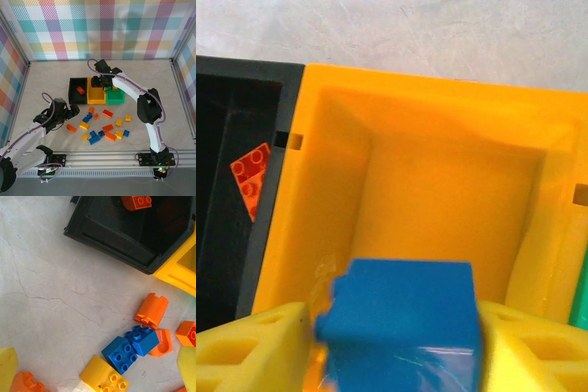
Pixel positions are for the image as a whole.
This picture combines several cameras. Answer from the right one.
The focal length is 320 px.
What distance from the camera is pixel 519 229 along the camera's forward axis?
18.2cm

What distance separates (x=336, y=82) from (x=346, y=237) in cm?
9.6

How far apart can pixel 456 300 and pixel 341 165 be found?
0.10 metres

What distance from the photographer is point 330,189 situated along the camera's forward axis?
0.528 feet

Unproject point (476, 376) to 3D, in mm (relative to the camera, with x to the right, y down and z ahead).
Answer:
(20, 42, 75)

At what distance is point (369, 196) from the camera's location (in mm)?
205

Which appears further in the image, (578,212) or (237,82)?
(237,82)

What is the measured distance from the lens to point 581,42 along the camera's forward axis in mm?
184

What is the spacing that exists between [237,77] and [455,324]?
0.469 ft

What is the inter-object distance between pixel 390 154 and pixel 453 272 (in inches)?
4.82

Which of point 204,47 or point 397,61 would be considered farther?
point 204,47

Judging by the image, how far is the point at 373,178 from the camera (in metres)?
0.20

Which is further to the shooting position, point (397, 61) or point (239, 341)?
point (397, 61)

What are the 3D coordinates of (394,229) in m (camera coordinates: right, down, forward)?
(0.002, 0.021, 0.201)

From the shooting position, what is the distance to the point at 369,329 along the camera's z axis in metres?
0.08

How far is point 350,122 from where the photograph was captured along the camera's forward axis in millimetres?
160

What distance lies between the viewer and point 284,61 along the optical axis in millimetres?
234

